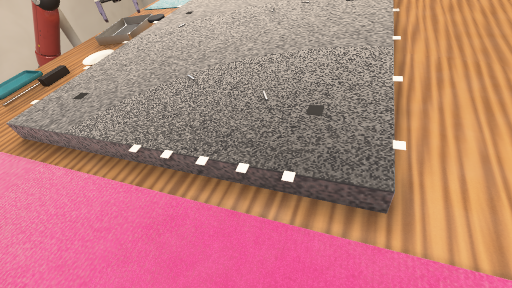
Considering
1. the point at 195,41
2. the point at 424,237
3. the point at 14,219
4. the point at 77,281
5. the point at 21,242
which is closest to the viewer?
the point at 424,237

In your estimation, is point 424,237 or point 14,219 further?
point 14,219

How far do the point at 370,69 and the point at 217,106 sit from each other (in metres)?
0.305

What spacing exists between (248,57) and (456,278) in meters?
0.546

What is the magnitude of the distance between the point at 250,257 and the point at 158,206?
0.560 ft

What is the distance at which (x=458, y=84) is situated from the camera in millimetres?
491

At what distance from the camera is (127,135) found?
0.467 metres

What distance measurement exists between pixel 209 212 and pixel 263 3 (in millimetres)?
809

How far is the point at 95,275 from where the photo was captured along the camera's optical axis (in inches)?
12.97

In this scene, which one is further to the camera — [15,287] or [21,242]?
[21,242]

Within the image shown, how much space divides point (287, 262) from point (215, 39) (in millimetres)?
639

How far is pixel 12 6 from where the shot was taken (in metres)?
2.308

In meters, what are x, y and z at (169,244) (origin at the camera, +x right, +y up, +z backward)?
(-0.118, -0.137, -0.343)

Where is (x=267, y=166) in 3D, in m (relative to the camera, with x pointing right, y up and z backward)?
(0.016, -0.032, -0.358)

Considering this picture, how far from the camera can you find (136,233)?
0.364 meters

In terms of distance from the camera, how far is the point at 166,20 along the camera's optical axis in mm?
950

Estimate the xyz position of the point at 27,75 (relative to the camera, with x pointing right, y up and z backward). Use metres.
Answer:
(-0.827, 0.248, -0.913)

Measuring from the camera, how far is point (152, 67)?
666 millimetres

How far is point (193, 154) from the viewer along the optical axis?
1.315 ft

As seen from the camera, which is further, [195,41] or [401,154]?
[195,41]

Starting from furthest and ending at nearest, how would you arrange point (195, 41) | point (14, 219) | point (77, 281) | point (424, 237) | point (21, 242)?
point (195, 41) → point (14, 219) → point (21, 242) → point (77, 281) → point (424, 237)

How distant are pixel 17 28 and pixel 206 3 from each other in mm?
2482

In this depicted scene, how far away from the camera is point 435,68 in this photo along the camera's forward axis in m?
0.541
